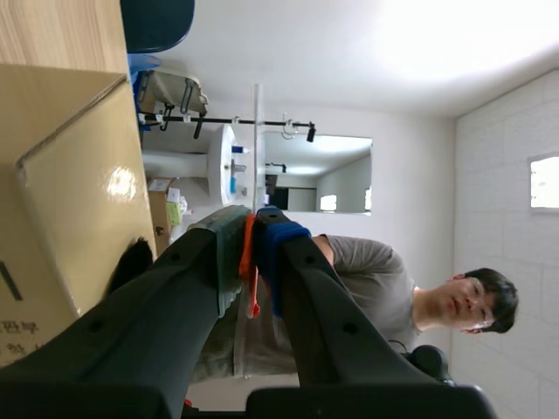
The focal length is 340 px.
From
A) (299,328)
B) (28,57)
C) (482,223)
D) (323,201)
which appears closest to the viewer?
(299,328)

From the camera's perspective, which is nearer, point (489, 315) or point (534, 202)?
point (489, 315)

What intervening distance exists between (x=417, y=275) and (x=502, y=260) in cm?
61.0

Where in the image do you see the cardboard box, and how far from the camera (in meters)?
(61, 201), 0.120 meters

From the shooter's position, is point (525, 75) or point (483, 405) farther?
point (525, 75)

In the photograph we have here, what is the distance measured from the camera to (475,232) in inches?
90.71

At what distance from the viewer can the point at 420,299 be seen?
3.368 feet

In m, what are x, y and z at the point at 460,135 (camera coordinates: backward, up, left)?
(-2.469, 0.522, -1.282)

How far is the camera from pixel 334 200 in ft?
9.69

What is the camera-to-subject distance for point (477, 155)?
2.30 metres

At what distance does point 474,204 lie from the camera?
2.32 metres

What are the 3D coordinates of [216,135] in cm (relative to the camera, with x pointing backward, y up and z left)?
(-220.2, 46.2, 44.1)

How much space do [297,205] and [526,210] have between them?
5.169 feet

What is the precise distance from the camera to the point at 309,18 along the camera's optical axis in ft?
4.85

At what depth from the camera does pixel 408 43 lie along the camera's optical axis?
63.71 inches

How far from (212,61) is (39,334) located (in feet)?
6.47

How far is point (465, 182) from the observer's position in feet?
7.89

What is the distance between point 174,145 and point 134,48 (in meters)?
2.02
